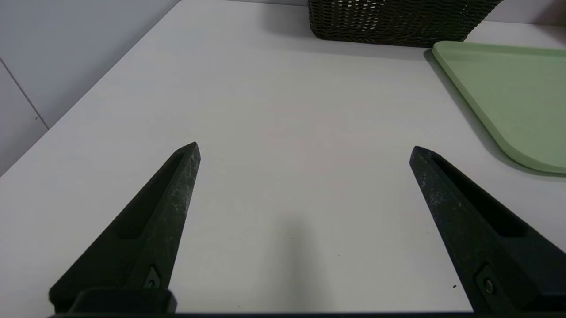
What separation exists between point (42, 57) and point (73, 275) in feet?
0.955

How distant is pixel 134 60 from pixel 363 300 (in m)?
0.374

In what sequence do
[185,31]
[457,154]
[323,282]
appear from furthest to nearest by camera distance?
[185,31], [457,154], [323,282]

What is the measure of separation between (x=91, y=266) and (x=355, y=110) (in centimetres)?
28.4

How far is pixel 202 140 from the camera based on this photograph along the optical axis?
0.856 feet

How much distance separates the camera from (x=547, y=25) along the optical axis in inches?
21.58

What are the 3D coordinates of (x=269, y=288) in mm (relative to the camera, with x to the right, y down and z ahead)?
(-7, 76, 170)

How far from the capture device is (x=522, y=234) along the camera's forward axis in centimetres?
7.6

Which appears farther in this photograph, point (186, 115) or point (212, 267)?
point (186, 115)

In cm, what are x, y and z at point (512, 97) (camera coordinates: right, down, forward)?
(28.1, -7.8, 34.3)

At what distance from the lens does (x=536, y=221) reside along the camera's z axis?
216 mm

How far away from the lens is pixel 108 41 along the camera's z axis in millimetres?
356

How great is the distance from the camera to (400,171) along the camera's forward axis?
245 millimetres

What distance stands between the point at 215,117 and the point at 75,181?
0.129m

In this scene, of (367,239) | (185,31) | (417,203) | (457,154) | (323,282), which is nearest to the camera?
(323,282)

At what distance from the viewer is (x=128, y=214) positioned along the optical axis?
8.0cm

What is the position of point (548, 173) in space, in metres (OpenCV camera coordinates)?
(0.239, 0.011, 0.253)

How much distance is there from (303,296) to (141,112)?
23.5cm

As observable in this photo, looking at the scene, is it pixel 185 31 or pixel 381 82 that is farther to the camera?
pixel 185 31

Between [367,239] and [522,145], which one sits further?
[522,145]

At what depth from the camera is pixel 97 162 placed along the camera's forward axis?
23.4cm

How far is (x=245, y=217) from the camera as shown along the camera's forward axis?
0.204 meters

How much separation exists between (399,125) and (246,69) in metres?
0.197
